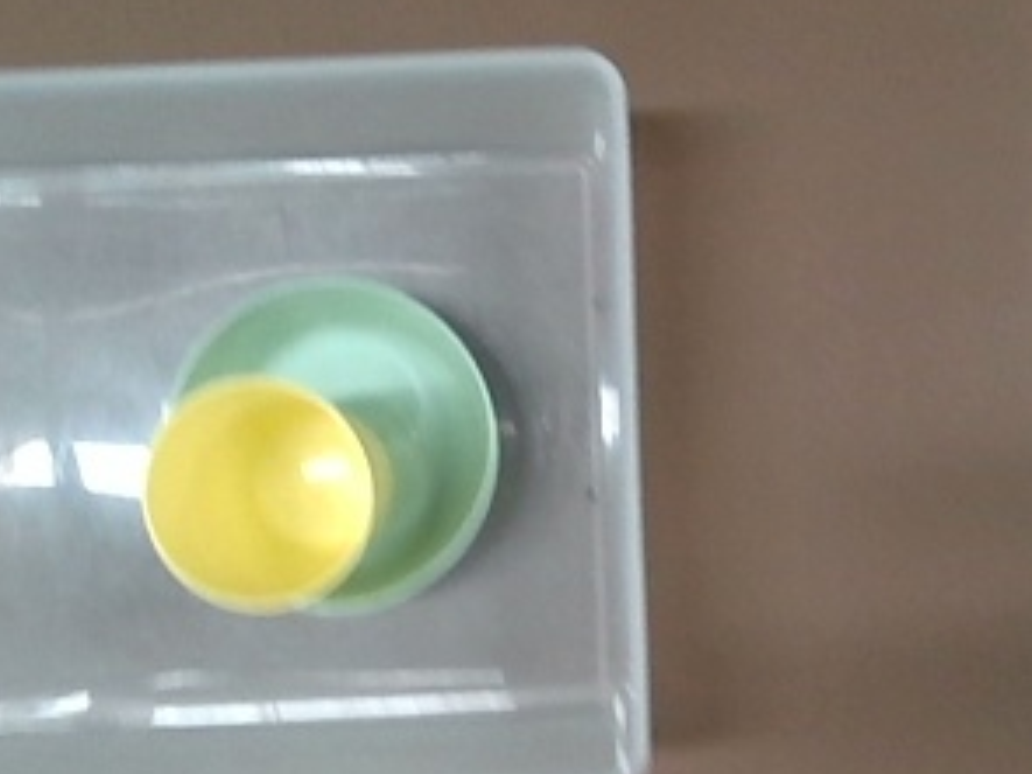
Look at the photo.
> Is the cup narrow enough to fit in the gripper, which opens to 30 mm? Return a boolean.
false
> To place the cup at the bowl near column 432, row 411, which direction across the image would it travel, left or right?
right
